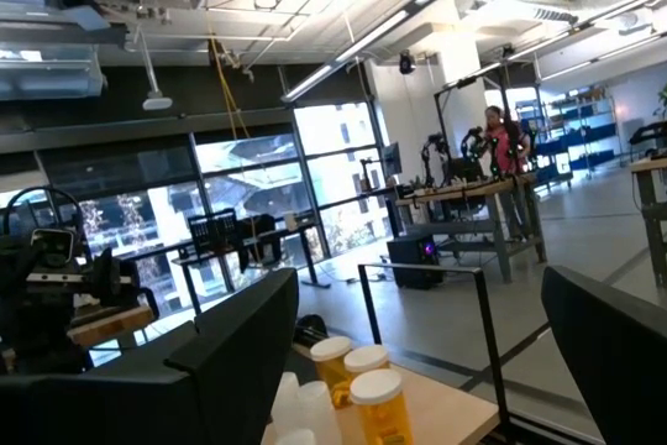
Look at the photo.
The sideways correction needed to align the end effector with the cap at <376, 387> is 0.023 meters left.
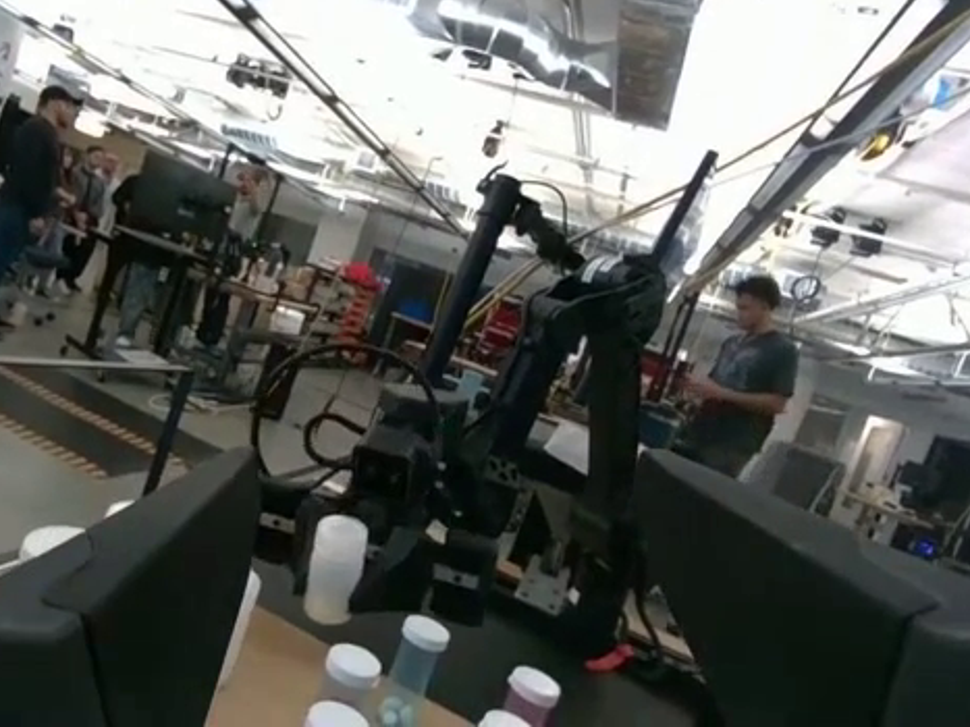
The sideways correction needed to align the end effector with the bottle at <335, 570> is 0.042 meters left.
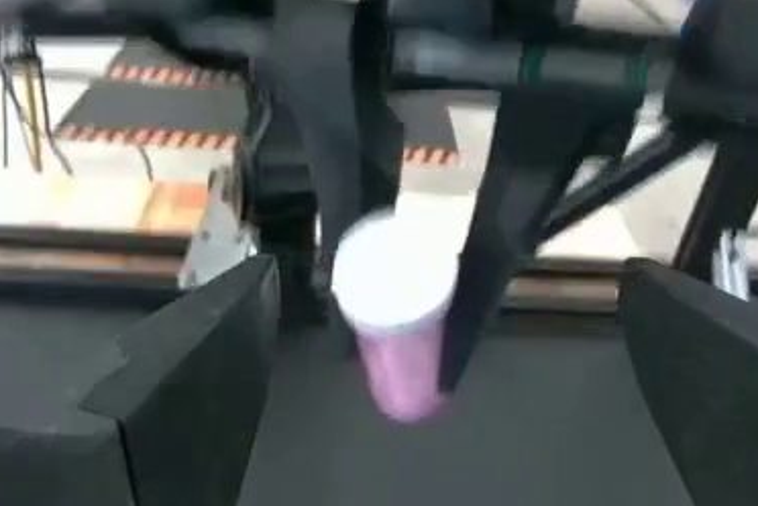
The sideways correction needed to align the end effector with the small pinkish bottle is 0.010 meters left.
